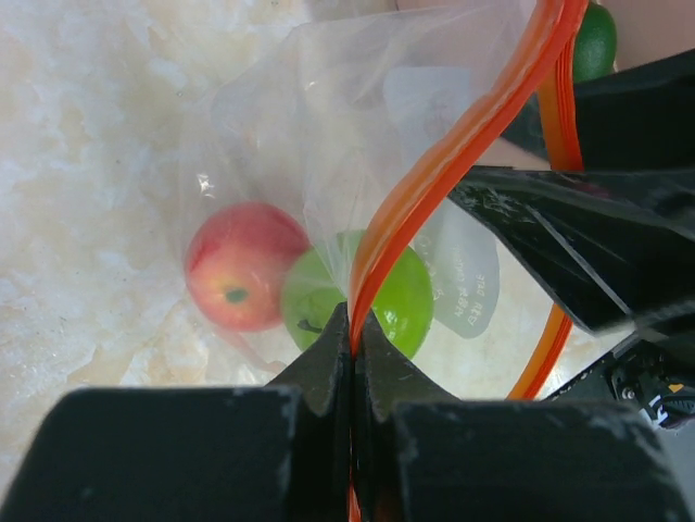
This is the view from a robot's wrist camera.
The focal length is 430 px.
Input: Estimate how far from the lens the point at [658, 33] is. Use cm.
Output: 35.4
Input: What's the 3D distance the point at [305, 211] to the point at [658, 33]? Use cm.
Output: 33.3
Input: how far away is the point at [305, 211] from the camera in this shot
Use cm.
Output: 33.4
Input: Depth of the point at [197, 185] from the viewer? Use cm.
Output: 30.6
Input: What's the depth to the point at [277, 185]? Use cm.
Output: 32.6
Input: From the camera, how far is the point at [330, 59]? Use cm.
Output: 33.4
